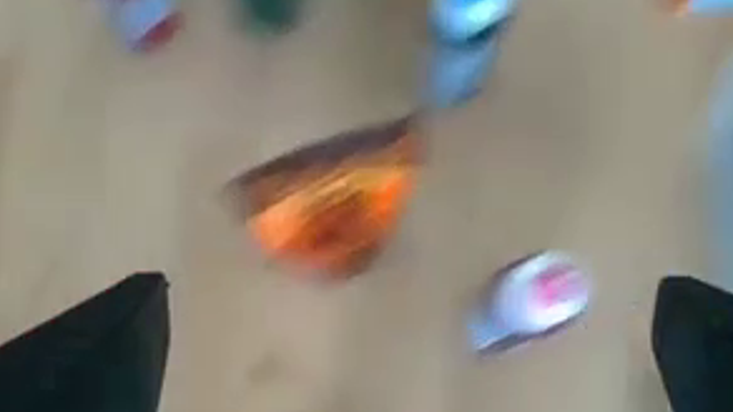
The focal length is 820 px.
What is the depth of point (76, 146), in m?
0.437
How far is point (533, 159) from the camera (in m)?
0.435
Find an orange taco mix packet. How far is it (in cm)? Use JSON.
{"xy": [322, 199], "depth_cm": 34.2}
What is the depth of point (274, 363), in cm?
40.4
